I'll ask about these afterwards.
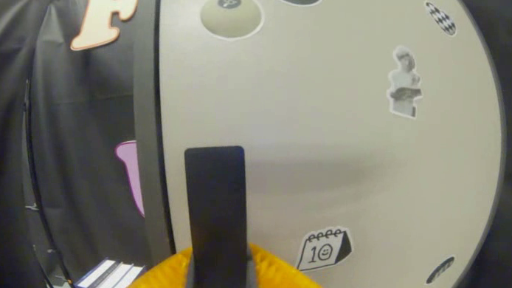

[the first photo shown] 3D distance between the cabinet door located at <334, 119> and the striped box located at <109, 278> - 22 in.
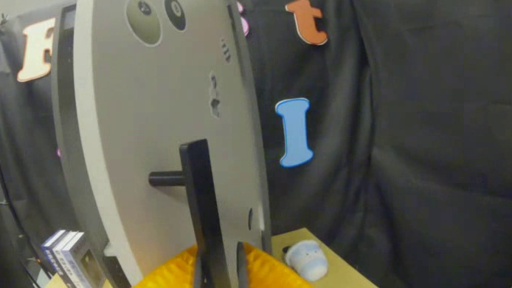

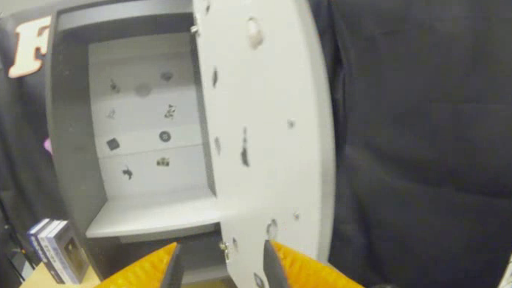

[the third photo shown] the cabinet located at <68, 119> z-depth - 17 in.
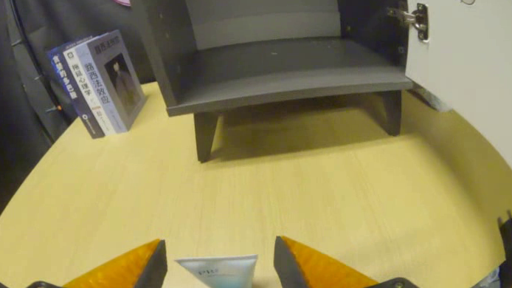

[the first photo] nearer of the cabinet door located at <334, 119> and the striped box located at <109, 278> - The cabinet door.
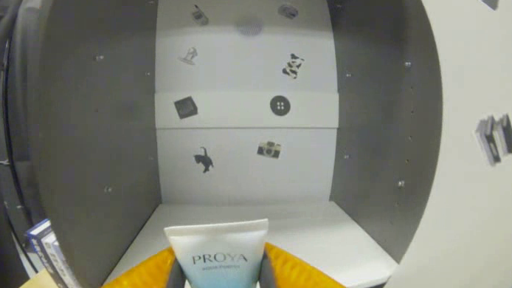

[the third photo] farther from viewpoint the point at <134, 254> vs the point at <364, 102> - The point at <364, 102>.
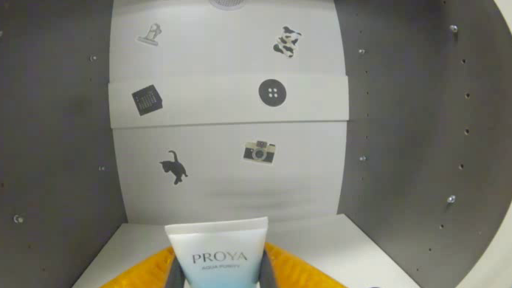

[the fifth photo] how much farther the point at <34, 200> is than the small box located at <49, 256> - 8 in.
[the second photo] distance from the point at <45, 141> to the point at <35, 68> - 14 in.
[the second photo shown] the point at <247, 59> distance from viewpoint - 17 in.
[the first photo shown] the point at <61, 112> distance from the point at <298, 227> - 28 in.
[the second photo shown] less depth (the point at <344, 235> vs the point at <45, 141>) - The point at <45, 141>.
